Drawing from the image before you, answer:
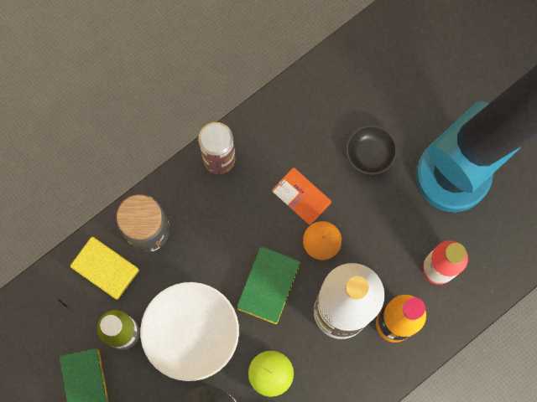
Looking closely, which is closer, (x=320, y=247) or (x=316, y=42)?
(x=320, y=247)

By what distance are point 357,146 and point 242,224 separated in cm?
22.8

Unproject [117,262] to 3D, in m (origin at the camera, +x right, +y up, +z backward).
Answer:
(-0.241, -0.098, -1.687)

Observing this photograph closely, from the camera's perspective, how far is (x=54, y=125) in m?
2.530

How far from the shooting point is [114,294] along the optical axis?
167.7cm

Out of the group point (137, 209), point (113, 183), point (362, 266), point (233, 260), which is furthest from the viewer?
point (113, 183)

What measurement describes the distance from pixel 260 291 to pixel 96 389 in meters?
0.297

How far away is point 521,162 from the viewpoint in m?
1.751

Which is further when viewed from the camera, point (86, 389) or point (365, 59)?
point (365, 59)

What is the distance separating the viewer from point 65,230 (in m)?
2.478

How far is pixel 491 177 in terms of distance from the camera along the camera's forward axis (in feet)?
5.611

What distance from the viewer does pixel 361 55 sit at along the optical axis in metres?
1.788

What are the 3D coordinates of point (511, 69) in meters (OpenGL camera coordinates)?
(0.410, 0.223, -1.784)

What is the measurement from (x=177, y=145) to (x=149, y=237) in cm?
92.4

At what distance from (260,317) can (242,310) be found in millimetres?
32

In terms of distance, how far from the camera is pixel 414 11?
5.921 feet

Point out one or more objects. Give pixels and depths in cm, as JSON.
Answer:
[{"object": "bowl", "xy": [190, 332], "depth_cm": 168.7}, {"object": "sponge", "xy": [105, 268], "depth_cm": 168.5}]

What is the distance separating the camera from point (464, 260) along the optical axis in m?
1.587
